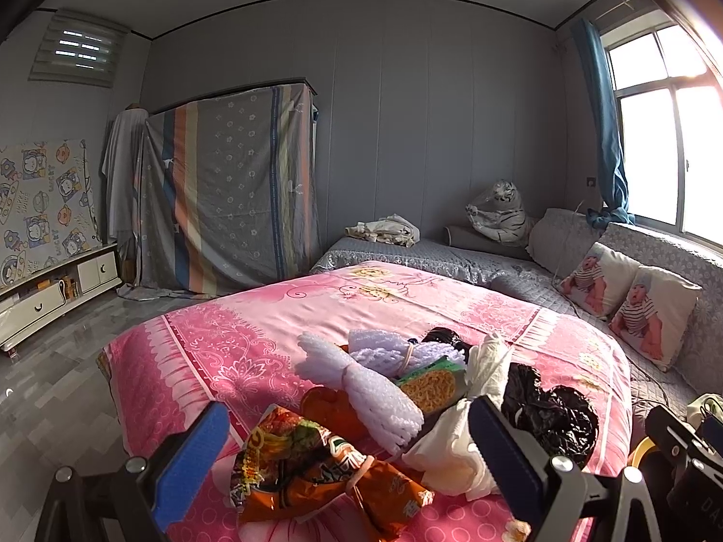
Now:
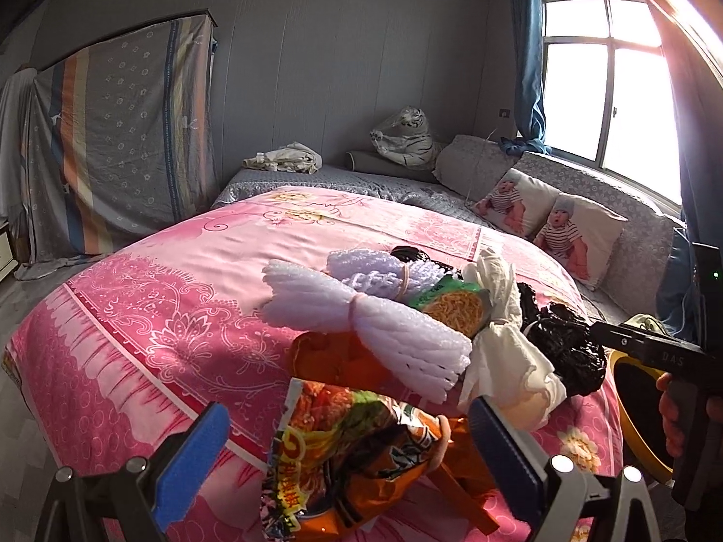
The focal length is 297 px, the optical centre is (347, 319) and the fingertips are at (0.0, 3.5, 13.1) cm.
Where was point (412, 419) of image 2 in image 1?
[338, 448]
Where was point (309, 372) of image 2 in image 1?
[310, 413]
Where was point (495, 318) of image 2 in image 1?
[469, 396]
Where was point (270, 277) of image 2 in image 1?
[302, 343]
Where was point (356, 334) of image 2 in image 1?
[346, 393]
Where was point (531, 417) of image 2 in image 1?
[458, 481]
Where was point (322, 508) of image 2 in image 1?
[270, 489]
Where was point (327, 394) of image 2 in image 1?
[286, 416]
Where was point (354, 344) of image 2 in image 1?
[345, 400]
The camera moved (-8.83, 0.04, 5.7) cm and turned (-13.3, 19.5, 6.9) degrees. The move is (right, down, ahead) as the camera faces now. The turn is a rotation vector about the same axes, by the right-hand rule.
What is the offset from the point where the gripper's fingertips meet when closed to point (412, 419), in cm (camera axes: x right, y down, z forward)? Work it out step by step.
In image 1: (338, 448)
Lens distortion: small
Without the rotation = (338, 448) rotated by (13.3, -19.5, -6.9) degrees = (248, 383)
Disparity in x = 248 - 412 = -164 px
Pixels from centre = 248 - 347 = -99 px
Depth = (focal length * move right - pixels from centre * move ahead) / disparity = (297 * (-8.83) - (-99) * 5.7) / (-164) = (-2622.51 - (-564.3)) / (-164) = -2058.21 / (-164) = 12.6 cm
Right of the camera ≈ 2.9 cm
Down from the camera ≈ 4.5 cm
Offset = (right, down, depth) - fingertips = (2.9, 4.5, 12.6) - (0.0, 3.5, 13.1) = (2.9, 1.0, -0.5) cm
Between the fingers? maybe
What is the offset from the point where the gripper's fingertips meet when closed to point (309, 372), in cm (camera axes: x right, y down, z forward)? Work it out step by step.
In image 1: (310, 413)
Lens distortion: small
Without the rotation = (310, 413) rotated by (13.3, -19.5, -6.9) degrees = (211, 356)
Disparity in x = 211 - 309 = -98 px
Pixels from centre = 211 - 347 = -136 px
Depth = (focal length * move right - pixels from centre * move ahead) / disparity = (297 * (-8.83) - (-136) * 5.7) / (-98) = (-2622.51 - (-775.2)) / (-98) = -1847.31 / (-98) = 18.9 cm
Right of the camera = (x - centre x) * depth / focal length = (309 - 347) * 18.9 / 297 = -2.4 cm
Down from the camera = (y - centre y) * depth / focal length = (372 - 319) * 18.9 / 297 = 3.4 cm
Offset = (right, down, depth) - fingertips = (-2.4, 3.4, 18.9) - (0.0, 3.5, 13.1) = (-2.4, -0.1, 5.8) cm
Between the fingers? no
